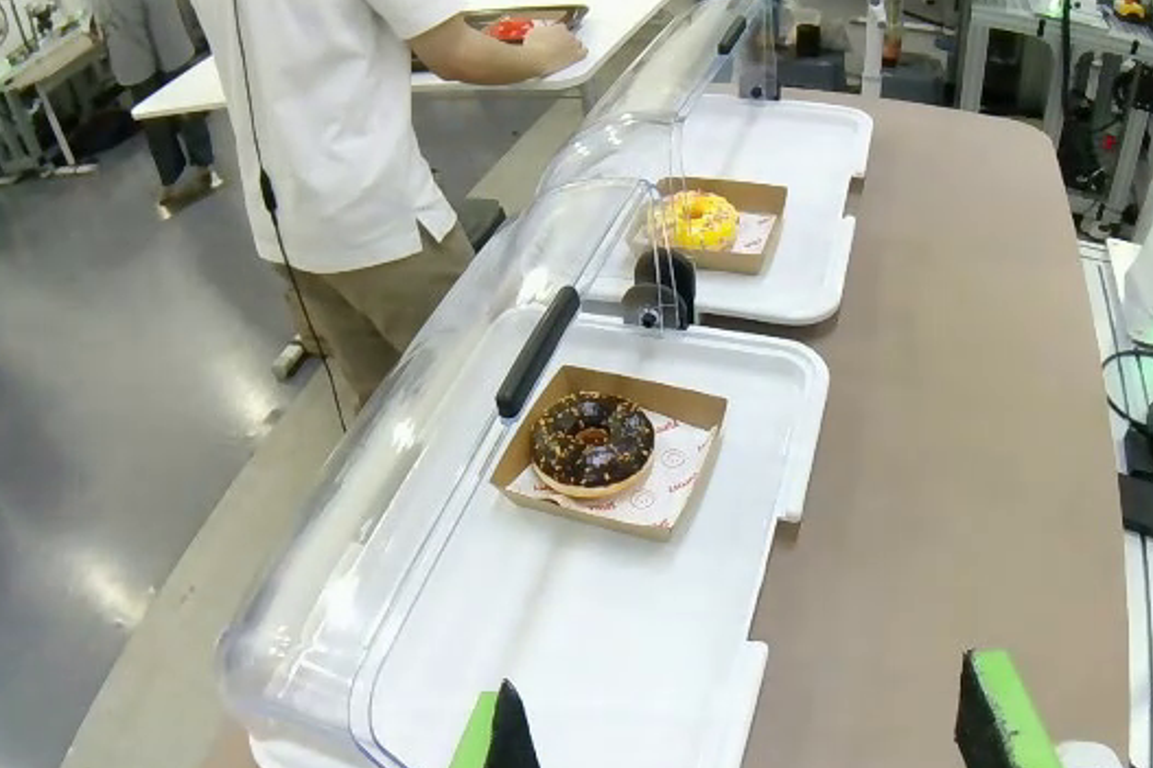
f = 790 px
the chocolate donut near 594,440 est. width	8.8 cm
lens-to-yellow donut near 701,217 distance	77.9 cm
